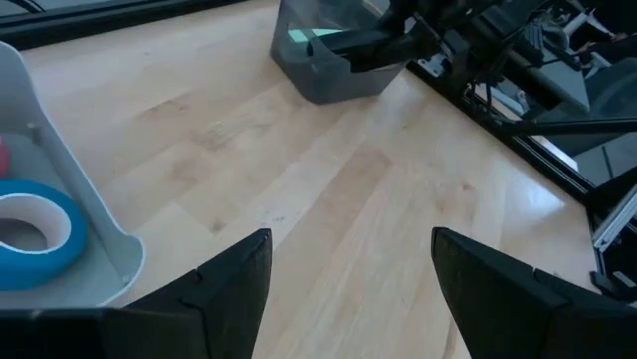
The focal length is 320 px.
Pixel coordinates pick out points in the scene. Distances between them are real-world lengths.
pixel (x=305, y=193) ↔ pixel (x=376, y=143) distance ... 0.160 m
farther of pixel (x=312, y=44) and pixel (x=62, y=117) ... pixel (x=312, y=44)
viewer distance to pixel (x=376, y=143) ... 0.454 m
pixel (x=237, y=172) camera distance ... 0.323 m
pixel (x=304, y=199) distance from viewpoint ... 0.340 m
